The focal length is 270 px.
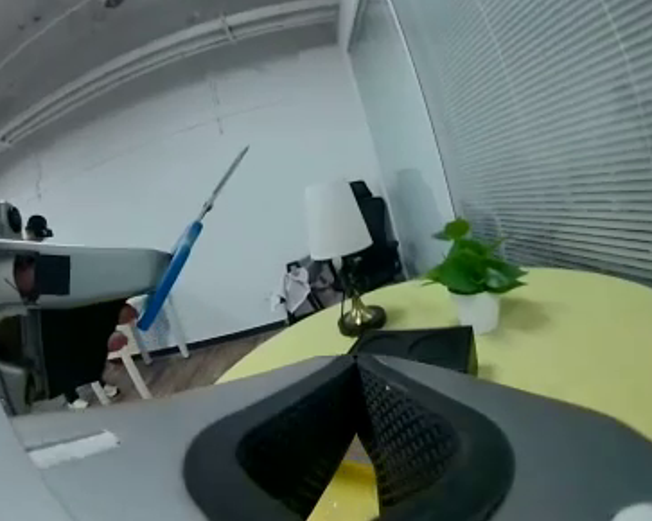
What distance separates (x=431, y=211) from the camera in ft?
4.900

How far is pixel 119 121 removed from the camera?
2308 mm

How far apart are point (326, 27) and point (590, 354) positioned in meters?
3.184

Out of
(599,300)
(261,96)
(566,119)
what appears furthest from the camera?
(261,96)

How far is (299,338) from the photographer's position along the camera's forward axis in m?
0.758

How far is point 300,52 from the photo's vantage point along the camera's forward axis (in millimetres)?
2235

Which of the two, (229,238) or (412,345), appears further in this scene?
(229,238)

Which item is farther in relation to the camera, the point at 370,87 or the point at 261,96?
the point at 261,96

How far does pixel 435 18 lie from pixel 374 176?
1.696 metres

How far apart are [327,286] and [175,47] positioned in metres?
2.497

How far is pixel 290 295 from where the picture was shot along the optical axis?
2146 mm

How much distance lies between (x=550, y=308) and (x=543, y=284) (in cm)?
12.4

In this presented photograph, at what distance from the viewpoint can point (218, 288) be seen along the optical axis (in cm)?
263.5

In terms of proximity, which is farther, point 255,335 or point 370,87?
point 255,335

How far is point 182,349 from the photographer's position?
263.7 centimetres

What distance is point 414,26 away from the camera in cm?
92.7

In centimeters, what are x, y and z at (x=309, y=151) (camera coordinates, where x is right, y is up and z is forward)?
(-16.6, 101.2, 241.6)

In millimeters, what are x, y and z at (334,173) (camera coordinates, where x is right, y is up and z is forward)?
(76, 813, 2454)

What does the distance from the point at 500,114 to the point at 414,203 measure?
3.477 ft

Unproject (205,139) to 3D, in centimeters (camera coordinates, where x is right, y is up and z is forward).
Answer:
(-119.3, 113.2, 238.0)

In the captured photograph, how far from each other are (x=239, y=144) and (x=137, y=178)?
44.75 inches

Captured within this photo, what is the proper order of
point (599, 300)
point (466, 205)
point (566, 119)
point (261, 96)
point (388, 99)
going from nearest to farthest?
1. point (599, 300)
2. point (566, 119)
3. point (466, 205)
4. point (388, 99)
5. point (261, 96)

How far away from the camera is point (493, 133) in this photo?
766 millimetres
